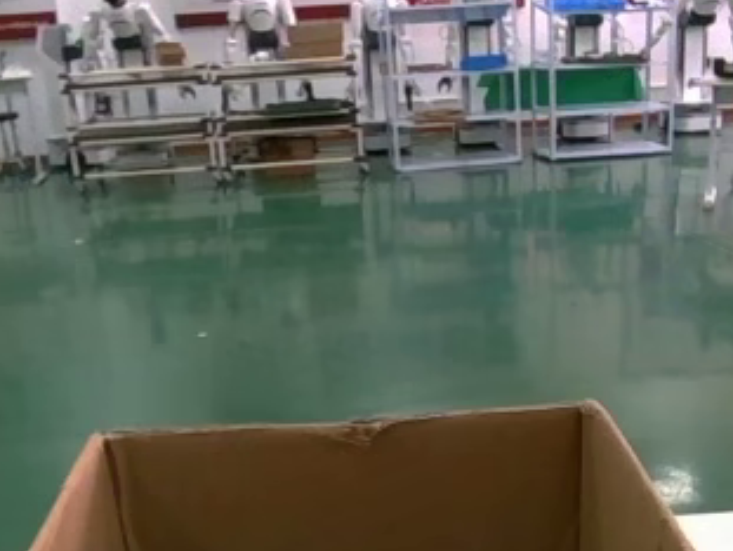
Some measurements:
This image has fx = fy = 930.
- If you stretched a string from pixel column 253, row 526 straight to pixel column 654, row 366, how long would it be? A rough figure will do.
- 2.7 metres
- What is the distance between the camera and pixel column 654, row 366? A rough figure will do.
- 2.9 metres
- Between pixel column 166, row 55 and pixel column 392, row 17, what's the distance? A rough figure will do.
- 1.5 metres
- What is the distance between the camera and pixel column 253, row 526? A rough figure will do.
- 0.5 metres
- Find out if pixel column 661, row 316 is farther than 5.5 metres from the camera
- no
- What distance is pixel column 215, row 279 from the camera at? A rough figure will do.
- 4.1 metres
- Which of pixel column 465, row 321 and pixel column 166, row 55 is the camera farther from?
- pixel column 166, row 55
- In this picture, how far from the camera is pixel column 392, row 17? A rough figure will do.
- 6.0 metres
